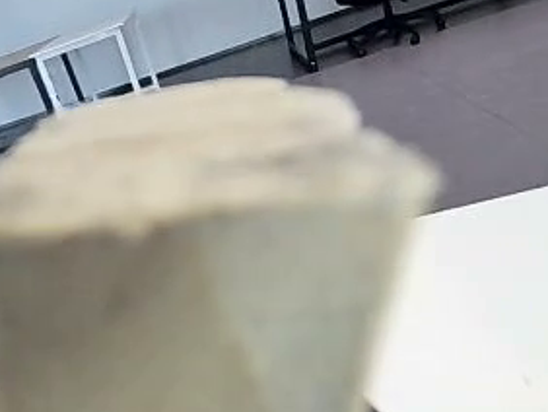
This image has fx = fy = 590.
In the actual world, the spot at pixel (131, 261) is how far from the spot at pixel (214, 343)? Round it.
1 cm

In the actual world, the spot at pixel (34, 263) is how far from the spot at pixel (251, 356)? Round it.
2 cm

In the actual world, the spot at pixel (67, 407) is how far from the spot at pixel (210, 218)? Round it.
2 cm

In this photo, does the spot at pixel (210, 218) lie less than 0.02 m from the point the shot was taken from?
No

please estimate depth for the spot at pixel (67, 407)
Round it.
5 cm

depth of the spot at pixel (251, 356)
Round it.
5 cm

